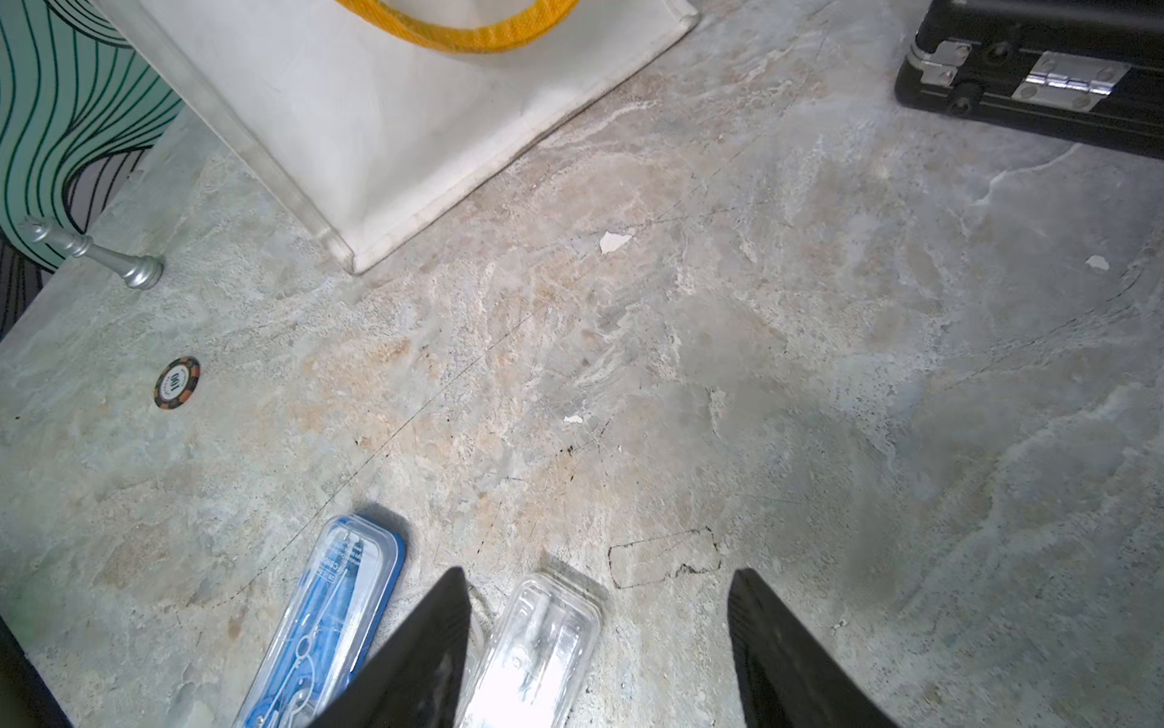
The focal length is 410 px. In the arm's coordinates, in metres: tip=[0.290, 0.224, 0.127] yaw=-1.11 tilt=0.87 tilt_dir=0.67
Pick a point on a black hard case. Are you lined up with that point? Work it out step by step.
Black hard case: pixel (1008, 31)
Going straight down, the gripper lands at: (650, 564)
Offset right in the picture ≈ 0.185 m
Offset up in the picture ≈ 0.221 m
Picture right, in the arm's axes = (cos(yaw), sin(yaw)) = (cos(-1.11), sin(-1.11)) = (0.445, -0.896)
Picture up, in the arm's axes = (-sin(yaw), cos(yaw)) = (0.896, 0.445)
Move = offset right × picture right + offset up × picture up = 0.185 × (0.445, -0.896) + 0.221 × (0.896, 0.445) = (0.280, -0.067) m
New position = tip + move = (0.290, 0.224) + (0.280, -0.067) = (0.570, 0.157) m
Distance to move = √(0.280² + (-0.067)²) = 0.288 m
Lined up (within 0.02 m)? 0.288 ≥ 0.02, so no
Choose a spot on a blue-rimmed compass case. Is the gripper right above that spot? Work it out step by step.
Blue-rimmed compass case: pixel (317, 650)
Going straight down, the gripper lands at: (650, 564)
Offset right in the picture ≈ -0.173 m
Offset up in the picture ≈ -0.041 m
Picture right, in the arm's axes = (cos(yaw), sin(yaw)) = (cos(-1.11), sin(-1.11)) = (0.445, -0.896)
Picture up, in the arm's axes = (-sin(yaw), cos(yaw)) = (0.896, 0.445)
Move = offset right × picture right + offset up × picture up = -0.173 × (0.445, -0.896) + (-0.041) × (0.896, 0.445) = (-0.114, 0.137) m
New position = tip + move = (0.290, 0.224) + (-0.114, 0.137) = (0.176, 0.361) m
Distance to move = √((-0.114)² + 0.137²) = 0.178 m
Lined up (within 0.02 m)? 0.178 ≥ 0.02, so no
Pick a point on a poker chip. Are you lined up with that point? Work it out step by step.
Poker chip: pixel (176, 385)
Going straight down, the gripper lands at: (650, 564)
Offset right in the picture ≈ -0.369 m
Offset up in the picture ≈ 0.112 m
Picture right, in the arm's axes = (cos(yaw), sin(yaw)) = (cos(-1.11), sin(-1.11)) = (0.445, -0.896)
Picture up, in the arm's axes = (-sin(yaw), cos(yaw)) = (0.896, 0.445)
Move = offset right × picture right + offset up × picture up = -0.369 × (0.445, -0.896) + 0.112 × (0.896, 0.445) = (-0.064, 0.380) m
New position = tip + move = (0.290, 0.224) + (-0.064, 0.380) = (0.226, 0.604) m
Distance to move = √((-0.064)² + 0.380²) = 0.385 m
Lined up (within 0.02 m)? 0.385 ≥ 0.02, so no
